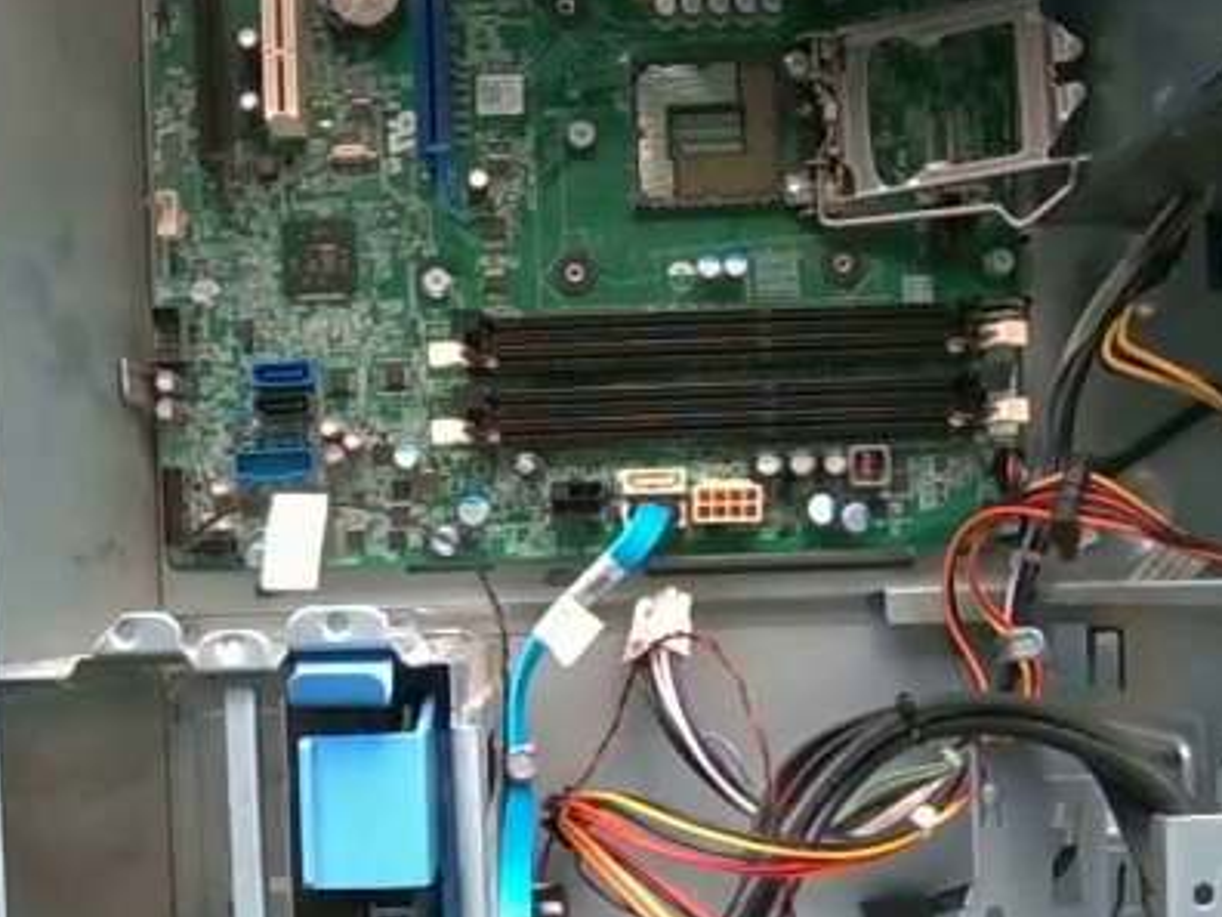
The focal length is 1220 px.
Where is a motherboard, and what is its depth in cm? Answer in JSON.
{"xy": [566, 202], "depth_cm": 34.4}
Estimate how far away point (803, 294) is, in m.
0.343
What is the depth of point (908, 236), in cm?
34.2
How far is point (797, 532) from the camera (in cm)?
34.5
